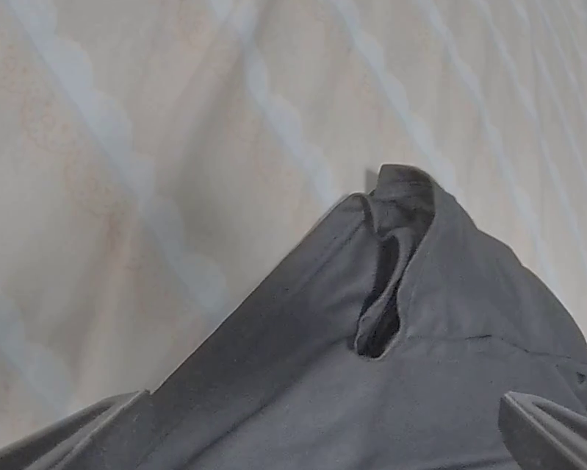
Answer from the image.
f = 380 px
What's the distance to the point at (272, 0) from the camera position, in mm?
171 millimetres
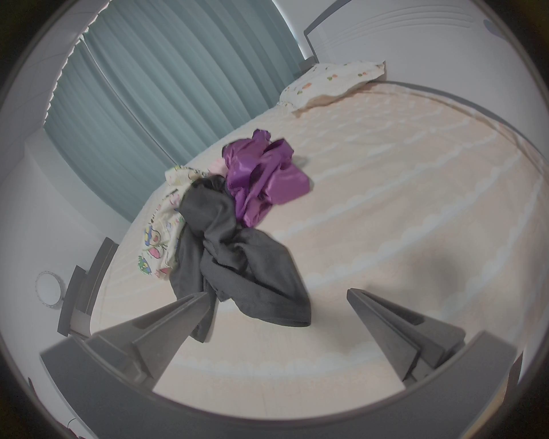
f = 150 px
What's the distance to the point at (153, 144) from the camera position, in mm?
1253 millimetres
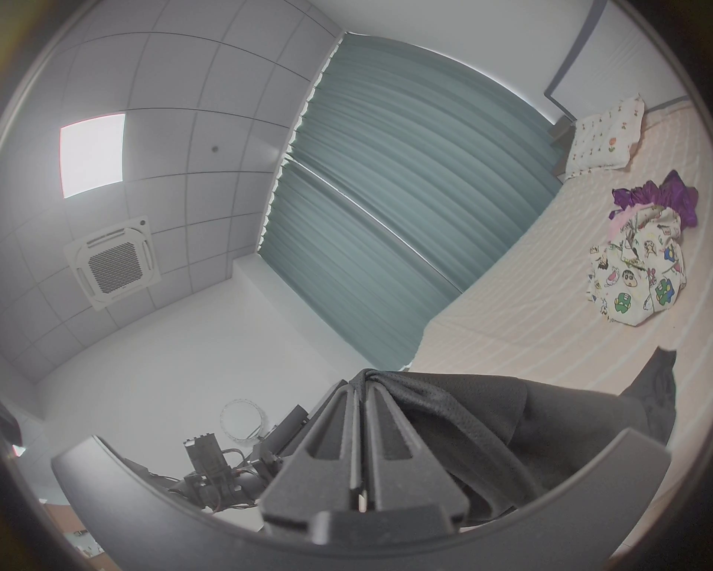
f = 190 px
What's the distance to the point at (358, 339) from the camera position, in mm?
2621 millimetres
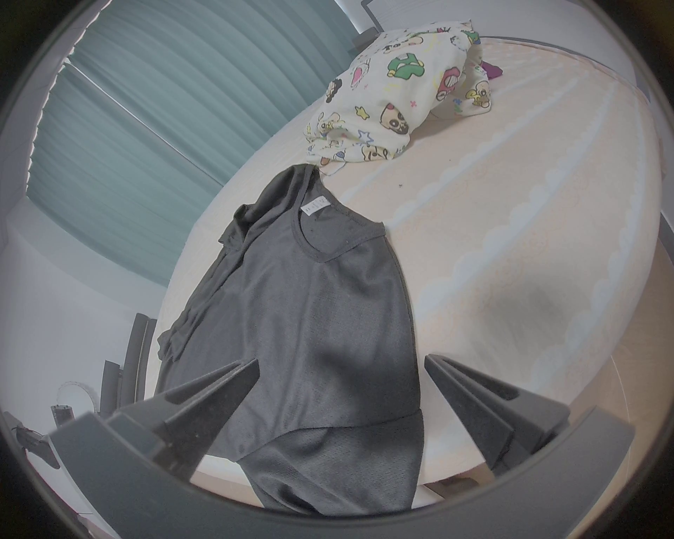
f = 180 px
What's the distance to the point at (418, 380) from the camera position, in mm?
85 millimetres
